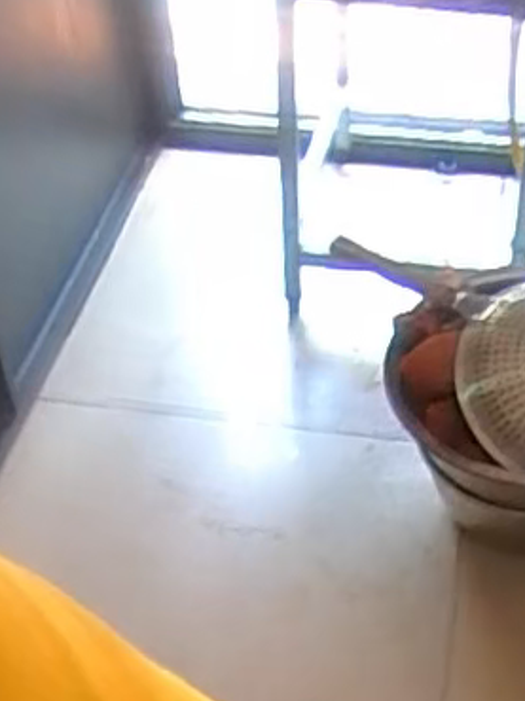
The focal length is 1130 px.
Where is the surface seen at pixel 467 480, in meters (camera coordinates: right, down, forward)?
(0.253, 0.160, 1.379)

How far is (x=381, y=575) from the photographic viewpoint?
5.103ft

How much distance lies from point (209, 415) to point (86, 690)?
1.514 m

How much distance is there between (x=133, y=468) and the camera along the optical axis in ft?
5.922

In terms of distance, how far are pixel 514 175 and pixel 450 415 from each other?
0.976 m

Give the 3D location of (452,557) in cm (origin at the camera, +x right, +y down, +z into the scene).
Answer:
(26.4, 28.9, 154.7)

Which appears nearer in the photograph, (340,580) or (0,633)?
(0,633)

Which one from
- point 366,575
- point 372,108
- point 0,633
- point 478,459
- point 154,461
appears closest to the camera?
point 0,633

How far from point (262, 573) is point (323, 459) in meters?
0.220

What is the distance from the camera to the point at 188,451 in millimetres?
1798

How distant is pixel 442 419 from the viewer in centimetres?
142.0

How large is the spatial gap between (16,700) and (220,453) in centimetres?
150.8

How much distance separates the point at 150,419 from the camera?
1829mm

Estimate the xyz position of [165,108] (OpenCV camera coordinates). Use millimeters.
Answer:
(-181, -456, 2230)

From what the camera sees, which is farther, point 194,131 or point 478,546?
point 194,131

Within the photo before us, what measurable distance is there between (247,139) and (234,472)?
73.5 centimetres

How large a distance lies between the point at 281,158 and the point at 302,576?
2.691ft

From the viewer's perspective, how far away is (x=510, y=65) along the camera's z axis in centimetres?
191.5

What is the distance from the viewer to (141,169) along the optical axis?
2.430 metres

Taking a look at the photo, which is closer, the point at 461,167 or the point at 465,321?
the point at 465,321

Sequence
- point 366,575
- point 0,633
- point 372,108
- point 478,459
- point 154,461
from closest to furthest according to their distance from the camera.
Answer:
1. point 0,633
2. point 478,459
3. point 366,575
4. point 154,461
5. point 372,108

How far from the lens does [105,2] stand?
206.2 cm

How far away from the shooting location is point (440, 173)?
2316 millimetres
